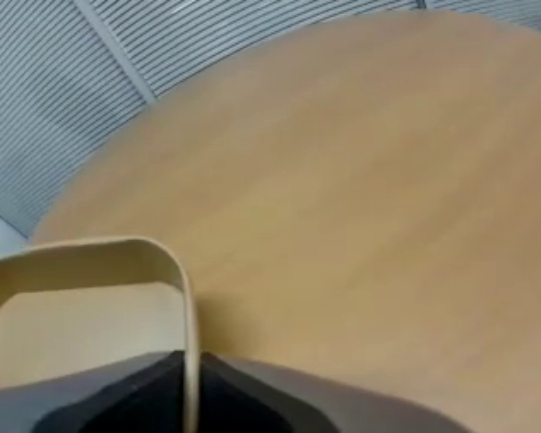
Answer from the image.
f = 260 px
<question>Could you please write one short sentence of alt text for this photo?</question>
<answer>A cream container with a raised rim is seen by a gripper over a rounded light-brown table.</answer>
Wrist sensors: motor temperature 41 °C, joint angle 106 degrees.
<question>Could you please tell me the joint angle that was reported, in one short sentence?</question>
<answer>The reported joint angle is 106 degrees.</answer>
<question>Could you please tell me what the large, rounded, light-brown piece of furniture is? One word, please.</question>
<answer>Table</answer>
<question>Who is nearer to the camera, the container at [53, 308] or the point at [52, 40]?</question>
<answer>The container at [53, 308] is closer.</answer>
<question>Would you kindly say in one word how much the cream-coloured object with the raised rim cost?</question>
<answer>Unknown</answer>
